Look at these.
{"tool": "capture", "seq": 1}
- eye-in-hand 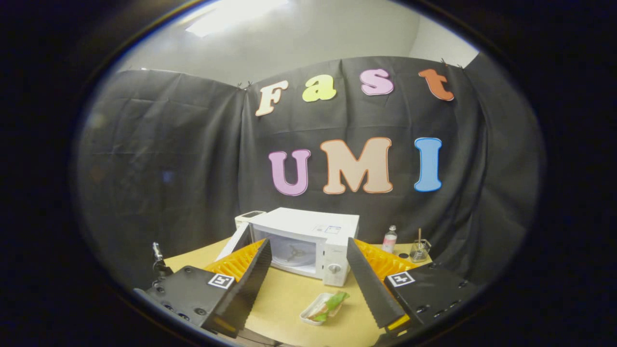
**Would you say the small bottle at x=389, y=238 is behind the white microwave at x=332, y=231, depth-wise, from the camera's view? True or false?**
true

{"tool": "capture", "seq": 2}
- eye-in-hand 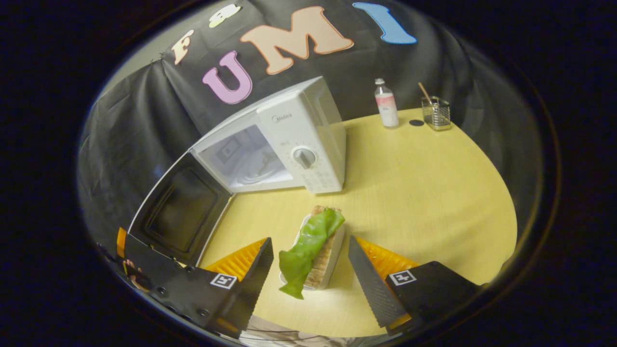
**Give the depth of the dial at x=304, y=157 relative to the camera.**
27.7 cm

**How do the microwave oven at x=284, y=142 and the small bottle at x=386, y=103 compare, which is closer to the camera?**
the microwave oven

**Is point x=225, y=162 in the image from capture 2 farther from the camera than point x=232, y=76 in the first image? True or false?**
false

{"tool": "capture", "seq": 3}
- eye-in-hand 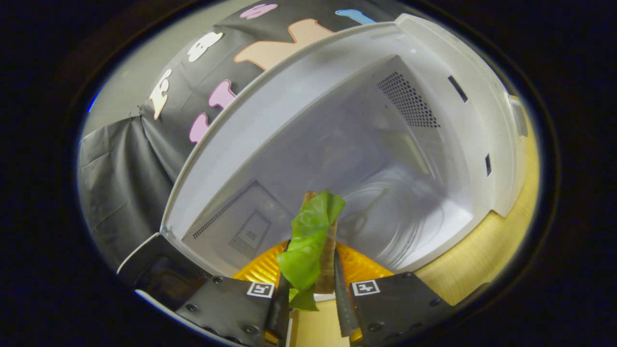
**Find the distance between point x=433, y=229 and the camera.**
12.6 cm

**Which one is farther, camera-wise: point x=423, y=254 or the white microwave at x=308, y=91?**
point x=423, y=254

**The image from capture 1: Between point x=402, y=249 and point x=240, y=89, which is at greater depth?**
point x=240, y=89

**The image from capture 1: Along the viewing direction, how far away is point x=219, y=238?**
90.4 cm

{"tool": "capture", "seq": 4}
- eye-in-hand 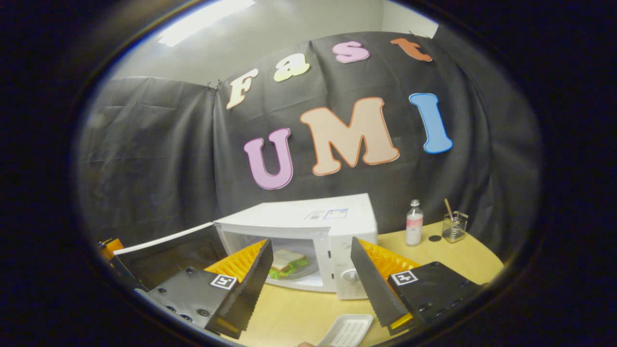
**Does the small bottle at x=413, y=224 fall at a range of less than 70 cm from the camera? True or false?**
true

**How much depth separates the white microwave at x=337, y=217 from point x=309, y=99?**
32.6 cm

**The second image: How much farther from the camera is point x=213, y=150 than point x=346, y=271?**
24.9 cm

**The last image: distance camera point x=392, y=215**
56.2 cm

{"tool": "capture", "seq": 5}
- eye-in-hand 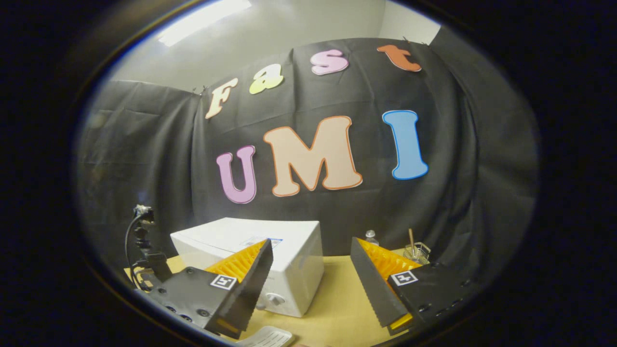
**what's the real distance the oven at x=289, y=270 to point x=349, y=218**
39.3 cm

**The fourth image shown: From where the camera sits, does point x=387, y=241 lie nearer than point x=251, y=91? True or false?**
true

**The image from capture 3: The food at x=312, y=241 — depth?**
10.1 cm

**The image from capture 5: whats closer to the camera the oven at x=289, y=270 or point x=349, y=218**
the oven at x=289, y=270

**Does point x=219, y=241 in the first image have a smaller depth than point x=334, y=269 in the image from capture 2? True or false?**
false

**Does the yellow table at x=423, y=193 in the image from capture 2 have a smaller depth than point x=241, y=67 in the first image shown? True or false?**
true

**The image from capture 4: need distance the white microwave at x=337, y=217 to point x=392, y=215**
38.9 cm

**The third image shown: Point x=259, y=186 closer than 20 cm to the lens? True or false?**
false

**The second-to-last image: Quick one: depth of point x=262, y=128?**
74.3 cm

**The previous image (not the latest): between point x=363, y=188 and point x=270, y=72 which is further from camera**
point x=270, y=72

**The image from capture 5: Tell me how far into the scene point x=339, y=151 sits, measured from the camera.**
56.7 cm

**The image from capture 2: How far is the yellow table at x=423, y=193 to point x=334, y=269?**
22.8 cm

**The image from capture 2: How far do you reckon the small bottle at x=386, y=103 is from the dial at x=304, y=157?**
33.2 cm

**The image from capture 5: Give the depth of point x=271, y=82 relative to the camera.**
66.5 cm

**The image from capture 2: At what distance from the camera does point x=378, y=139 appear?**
42.0 cm

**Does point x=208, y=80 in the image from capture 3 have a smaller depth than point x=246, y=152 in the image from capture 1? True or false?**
true

